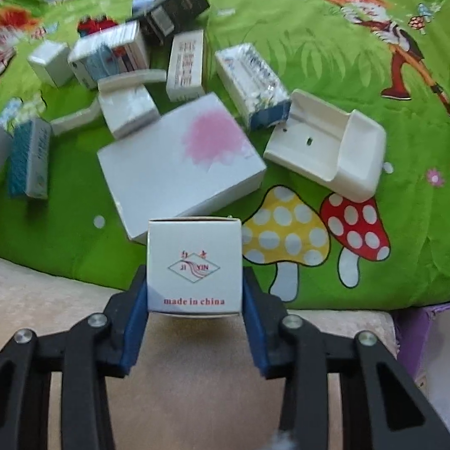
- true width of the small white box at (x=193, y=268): 40 millimeters
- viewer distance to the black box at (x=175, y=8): 196 millimeters
